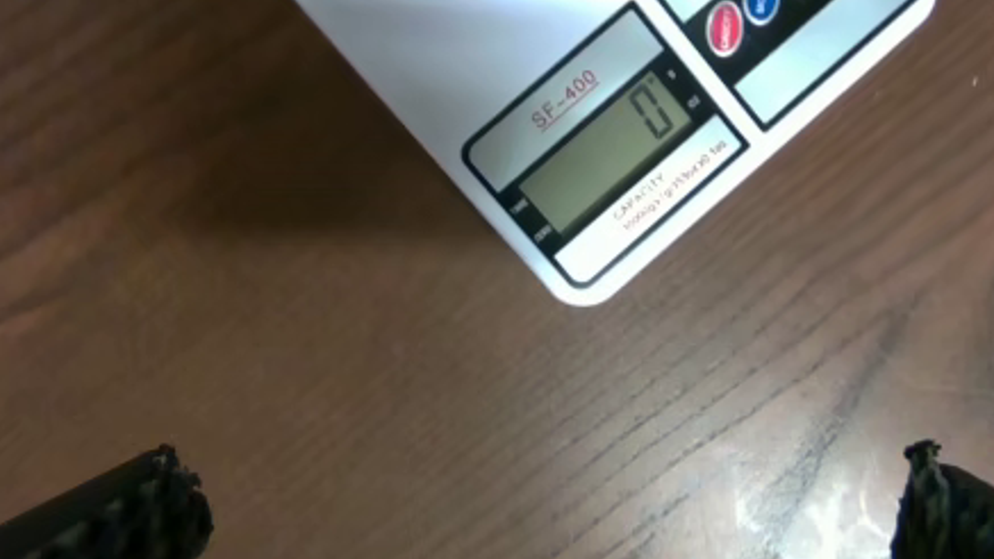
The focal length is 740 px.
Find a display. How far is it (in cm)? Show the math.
Pixel: (633, 130)
Edge pixels: (539, 209), (671, 97)
Size in the image = √((671 - 539)² + (209 - 97)²) = 173 px
Real size ≈ 5.1 cm
Depth = focal length · real size / size in the image = 740 · 5.1 / 173 = 21.8 cm
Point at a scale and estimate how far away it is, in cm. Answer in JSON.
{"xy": [608, 1], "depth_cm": 21.3}
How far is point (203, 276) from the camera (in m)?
0.232
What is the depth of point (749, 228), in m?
0.236
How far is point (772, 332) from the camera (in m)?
0.236
